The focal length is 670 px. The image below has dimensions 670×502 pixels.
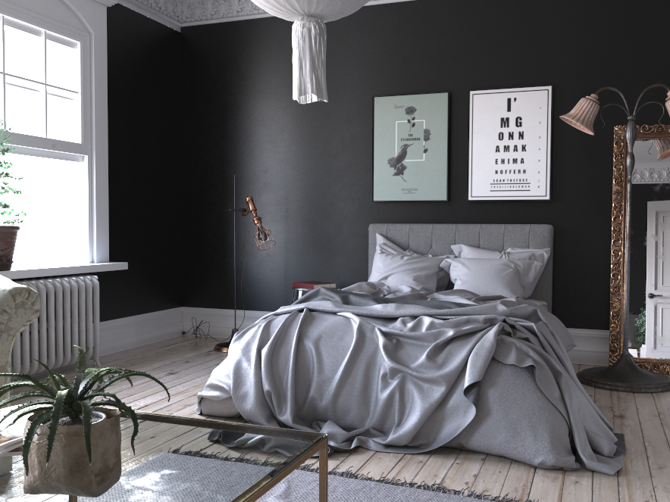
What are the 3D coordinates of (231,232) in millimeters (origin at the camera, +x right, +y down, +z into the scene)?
(-1156, -203, 7542)

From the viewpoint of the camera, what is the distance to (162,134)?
742 centimetres

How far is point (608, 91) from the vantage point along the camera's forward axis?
607 centimetres

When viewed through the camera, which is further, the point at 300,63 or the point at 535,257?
the point at 535,257

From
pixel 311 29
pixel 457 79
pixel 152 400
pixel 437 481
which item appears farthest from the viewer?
pixel 457 79

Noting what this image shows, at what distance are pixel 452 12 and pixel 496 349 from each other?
13.0 ft

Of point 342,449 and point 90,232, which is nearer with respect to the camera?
point 342,449

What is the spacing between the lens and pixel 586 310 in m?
6.19

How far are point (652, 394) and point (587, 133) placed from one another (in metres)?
2.43

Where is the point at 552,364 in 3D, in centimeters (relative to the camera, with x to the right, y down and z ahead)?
(125, 65, 384)

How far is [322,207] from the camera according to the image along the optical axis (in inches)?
281

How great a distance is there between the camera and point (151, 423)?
2.36 m

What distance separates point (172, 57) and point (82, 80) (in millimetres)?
1643

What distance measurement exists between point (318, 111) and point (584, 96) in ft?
8.69

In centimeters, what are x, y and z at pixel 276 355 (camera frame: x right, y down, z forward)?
(-37, 66, 423)

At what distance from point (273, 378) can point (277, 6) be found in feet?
7.07

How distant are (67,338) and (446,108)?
405 cm

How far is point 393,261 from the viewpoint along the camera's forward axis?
6.19 meters

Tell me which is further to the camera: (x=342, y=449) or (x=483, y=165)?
(x=483, y=165)

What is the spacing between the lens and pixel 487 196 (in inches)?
254

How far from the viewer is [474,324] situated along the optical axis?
13.3 ft

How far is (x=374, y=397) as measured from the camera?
3.98 meters

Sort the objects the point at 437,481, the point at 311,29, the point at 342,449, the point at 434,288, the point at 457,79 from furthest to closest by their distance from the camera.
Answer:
the point at 457,79, the point at 434,288, the point at 342,449, the point at 437,481, the point at 311,29
